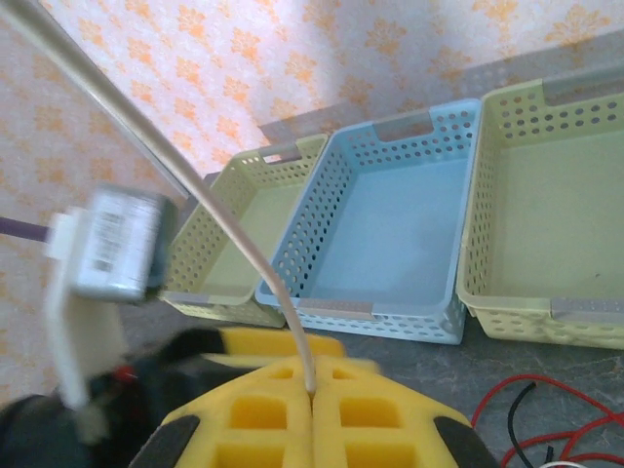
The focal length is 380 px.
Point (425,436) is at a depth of 5.8 centimeters.
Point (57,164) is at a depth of 70.6 centimeters.
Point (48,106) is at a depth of 69.7 centimeters.
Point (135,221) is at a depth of 13.7 centimeters.
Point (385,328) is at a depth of 37.2 centimeters.
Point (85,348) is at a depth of 13.2 centimeters.
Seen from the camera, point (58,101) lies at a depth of 71.2 centimeters.
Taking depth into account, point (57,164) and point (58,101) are 11.9 centimeters apart.
